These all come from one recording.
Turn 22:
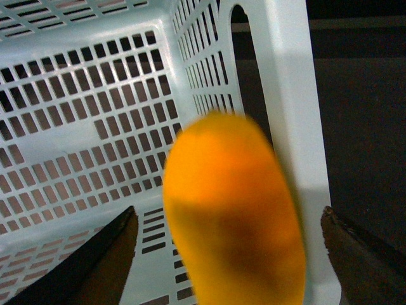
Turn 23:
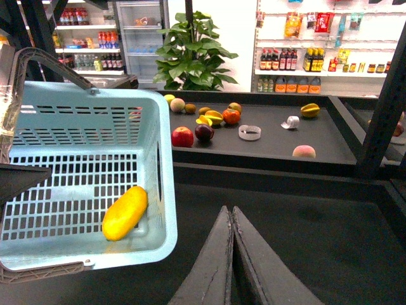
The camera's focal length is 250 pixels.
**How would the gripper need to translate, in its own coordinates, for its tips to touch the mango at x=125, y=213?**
left: 16.5 cm, down: 28.3 cm and forward: 30.3 cm

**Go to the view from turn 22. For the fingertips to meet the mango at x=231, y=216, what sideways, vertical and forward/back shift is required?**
right: 0.5 cm, down: 0.9 cm and forward: 0.7 cm

